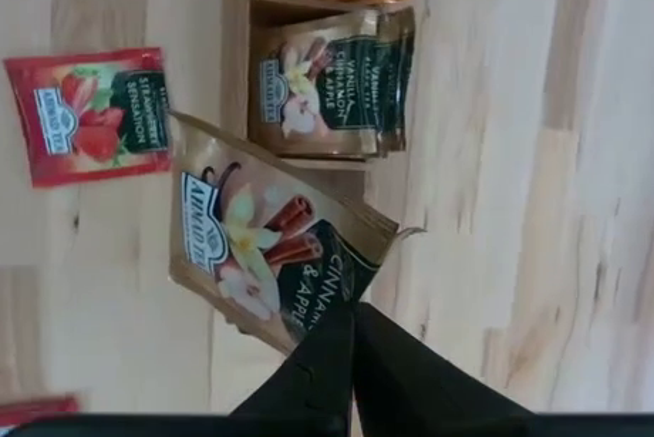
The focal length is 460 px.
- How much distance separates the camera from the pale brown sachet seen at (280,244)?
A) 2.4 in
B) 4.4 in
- B
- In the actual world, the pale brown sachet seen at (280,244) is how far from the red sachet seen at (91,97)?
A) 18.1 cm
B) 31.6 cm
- A
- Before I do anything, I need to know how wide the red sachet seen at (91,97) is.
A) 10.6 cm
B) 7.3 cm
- B
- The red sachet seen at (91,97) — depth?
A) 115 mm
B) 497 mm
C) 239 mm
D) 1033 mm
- C
